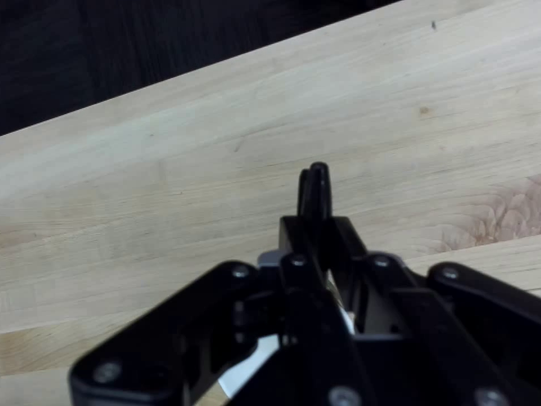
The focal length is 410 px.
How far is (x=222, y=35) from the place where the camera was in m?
1.24

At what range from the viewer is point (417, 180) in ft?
1.07

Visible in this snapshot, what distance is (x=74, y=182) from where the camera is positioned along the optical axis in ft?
1.26

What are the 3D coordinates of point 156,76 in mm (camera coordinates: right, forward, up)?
(-361, 1284, 398)

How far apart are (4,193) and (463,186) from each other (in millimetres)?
419

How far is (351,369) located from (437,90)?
29.3 centimetres

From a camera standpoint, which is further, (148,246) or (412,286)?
(148,246)

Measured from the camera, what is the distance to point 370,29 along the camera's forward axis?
1.080 ft

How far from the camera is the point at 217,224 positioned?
35.8 cm

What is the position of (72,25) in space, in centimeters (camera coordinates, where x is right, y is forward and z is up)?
(-65.9, 133.5, 59.0)

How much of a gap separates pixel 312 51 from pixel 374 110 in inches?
2.73

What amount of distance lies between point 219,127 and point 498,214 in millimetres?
227

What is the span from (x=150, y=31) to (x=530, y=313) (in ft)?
4.51

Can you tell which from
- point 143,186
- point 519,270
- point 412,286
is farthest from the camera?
point 143,186

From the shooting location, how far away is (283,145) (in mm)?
345

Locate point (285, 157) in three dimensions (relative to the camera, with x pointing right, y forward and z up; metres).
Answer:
(0.012, 0.345, 0.038)

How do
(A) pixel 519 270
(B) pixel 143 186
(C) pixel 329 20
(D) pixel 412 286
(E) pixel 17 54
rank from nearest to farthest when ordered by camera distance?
(D) pixel 412 286 → (A) pixel 519 270 → (B) pixel 143 186 → (C) pixel 329 20 → (E) pixel 17 54

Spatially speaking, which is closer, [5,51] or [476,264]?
[476,264]

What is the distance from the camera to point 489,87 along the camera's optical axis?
315mm

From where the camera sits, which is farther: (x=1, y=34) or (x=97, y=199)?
(x=1, y=34)

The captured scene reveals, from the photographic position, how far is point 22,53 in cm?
137.7

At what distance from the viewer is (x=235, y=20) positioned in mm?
1222

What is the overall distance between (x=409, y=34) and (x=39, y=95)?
140.1 cm
